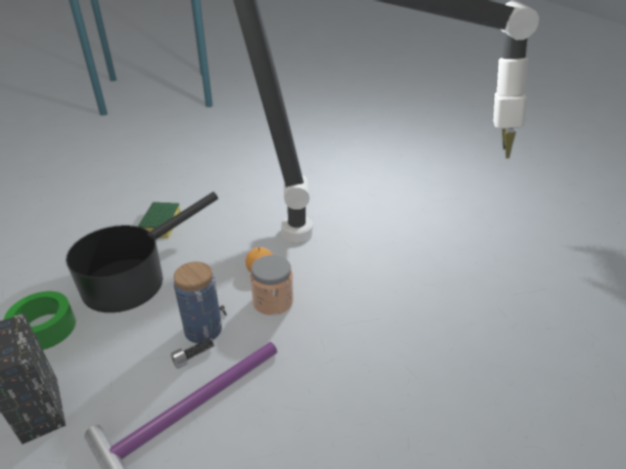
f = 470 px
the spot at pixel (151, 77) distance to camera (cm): 205.0
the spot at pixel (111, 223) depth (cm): 117.2
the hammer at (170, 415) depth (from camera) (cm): 72.5
